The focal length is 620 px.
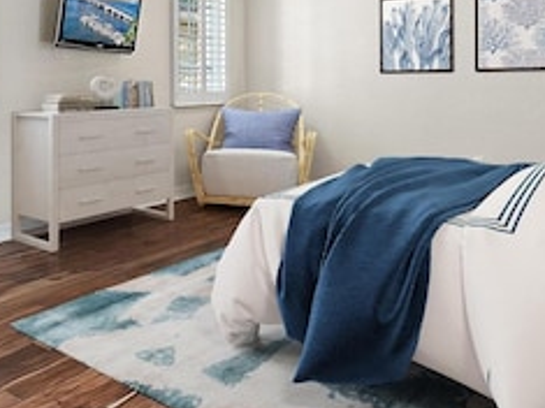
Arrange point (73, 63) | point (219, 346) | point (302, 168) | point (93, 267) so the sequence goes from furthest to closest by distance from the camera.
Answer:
1. point (302, 168)
2. point (73, 63)
3. point (93, 267)
4. point (219, 346)

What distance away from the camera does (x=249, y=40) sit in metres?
6.45

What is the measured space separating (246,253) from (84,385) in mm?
806

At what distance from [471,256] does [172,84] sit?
12.6ft

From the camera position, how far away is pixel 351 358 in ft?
7.74

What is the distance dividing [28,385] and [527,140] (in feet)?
14.1

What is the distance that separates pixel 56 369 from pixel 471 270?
1.51 meters

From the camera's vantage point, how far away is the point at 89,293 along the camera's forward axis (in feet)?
10.7

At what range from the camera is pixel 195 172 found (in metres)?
5.60

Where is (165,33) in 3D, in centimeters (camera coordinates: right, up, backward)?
(-95, 152, -541)

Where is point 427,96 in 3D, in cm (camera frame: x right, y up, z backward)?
(124, 94, -565)

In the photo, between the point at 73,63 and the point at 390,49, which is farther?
the point at 390,49

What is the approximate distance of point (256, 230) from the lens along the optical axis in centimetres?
264

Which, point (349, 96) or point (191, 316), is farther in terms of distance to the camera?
point (349, 96)

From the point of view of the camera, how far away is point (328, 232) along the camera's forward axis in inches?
97.0

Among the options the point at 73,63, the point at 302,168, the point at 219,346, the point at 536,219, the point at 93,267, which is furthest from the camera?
the point at 302,168

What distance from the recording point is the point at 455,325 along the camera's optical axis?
7.43 feet

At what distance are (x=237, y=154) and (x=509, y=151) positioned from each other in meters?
2.06

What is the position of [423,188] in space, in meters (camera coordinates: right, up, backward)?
(0.57, 0.08, -2.77)

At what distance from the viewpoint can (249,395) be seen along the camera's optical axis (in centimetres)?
239

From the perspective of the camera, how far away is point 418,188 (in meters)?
2.77

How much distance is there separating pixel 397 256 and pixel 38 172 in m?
2.60

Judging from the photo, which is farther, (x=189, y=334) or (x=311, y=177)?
(x=311, y=177)
